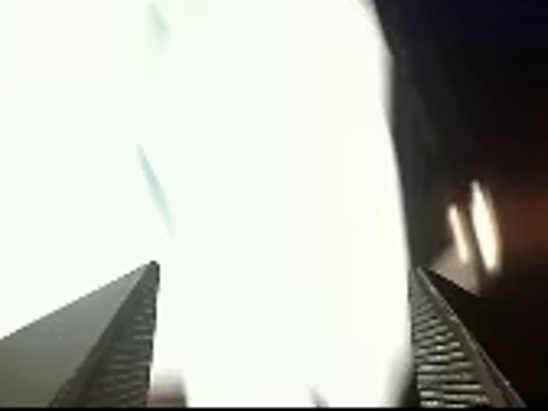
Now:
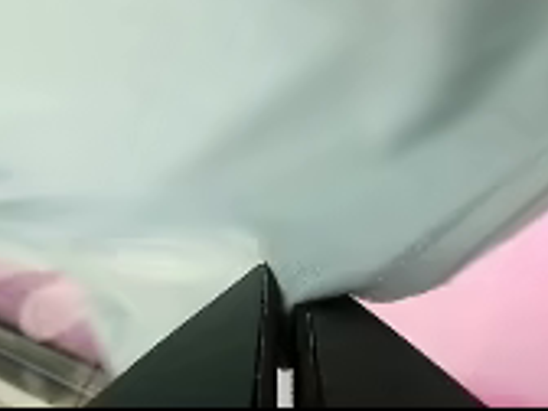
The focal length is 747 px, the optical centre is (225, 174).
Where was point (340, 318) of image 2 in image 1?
on the gripper
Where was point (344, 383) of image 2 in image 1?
on the gripper
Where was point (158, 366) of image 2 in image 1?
on the gripper
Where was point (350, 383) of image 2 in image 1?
on the gripper
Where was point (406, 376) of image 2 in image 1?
on the gripper
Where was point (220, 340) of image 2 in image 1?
on the gripper
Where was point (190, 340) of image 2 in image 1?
on the gripper
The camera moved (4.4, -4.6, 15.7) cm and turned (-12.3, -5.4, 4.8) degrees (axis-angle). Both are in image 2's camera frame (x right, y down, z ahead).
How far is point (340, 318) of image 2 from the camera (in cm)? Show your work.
Same point in image 1: it moves with the camera, so can't triangulate
Depth by eye ≈ 13.2 cm
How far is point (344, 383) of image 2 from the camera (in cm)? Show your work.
Same point in image 1: it moves with the camera, so can't triangulate
Depth by eye ≈ 10.9 cm
